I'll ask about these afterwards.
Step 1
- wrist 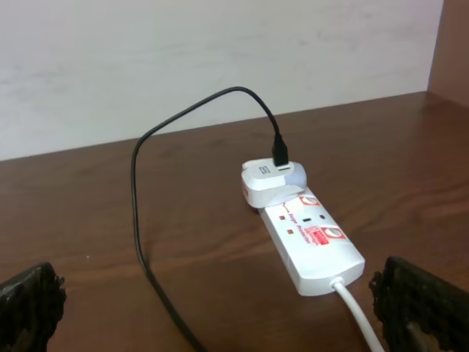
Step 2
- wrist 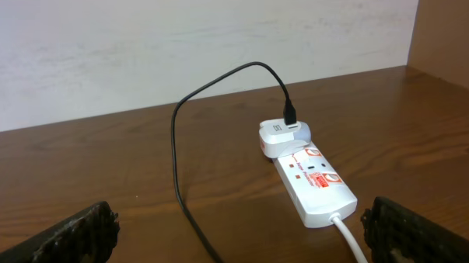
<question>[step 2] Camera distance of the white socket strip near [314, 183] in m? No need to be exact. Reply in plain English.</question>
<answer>I'd say 0.30 meters.</answer>
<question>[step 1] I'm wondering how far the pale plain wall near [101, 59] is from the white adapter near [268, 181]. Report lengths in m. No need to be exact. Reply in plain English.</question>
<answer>It's about 0.37 meters.</answer>
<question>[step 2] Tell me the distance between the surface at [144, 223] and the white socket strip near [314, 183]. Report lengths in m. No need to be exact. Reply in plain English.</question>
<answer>My estimate is 0.21 meters.</answer>
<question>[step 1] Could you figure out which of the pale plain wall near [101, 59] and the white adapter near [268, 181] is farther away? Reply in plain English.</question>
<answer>The pale plain wall sits farther back.</answer>
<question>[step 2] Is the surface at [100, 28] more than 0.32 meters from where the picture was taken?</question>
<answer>yes</answer>
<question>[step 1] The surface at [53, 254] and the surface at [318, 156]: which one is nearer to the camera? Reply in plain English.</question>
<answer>The surface at [53, 254] is closest.</answer>
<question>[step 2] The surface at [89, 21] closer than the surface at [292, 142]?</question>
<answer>no</answer>
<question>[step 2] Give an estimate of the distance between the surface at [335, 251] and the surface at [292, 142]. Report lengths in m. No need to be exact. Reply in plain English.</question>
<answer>Estimated: 0.14 meters.</answer>
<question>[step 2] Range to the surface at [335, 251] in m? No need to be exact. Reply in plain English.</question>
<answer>About 0.25 meters from the camera.</answer>
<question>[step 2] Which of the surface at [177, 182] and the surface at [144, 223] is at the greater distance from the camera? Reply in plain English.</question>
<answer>It would be the surface at [177, 182].</answer>
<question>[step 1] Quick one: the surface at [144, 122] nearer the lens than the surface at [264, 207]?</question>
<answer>no</answer>
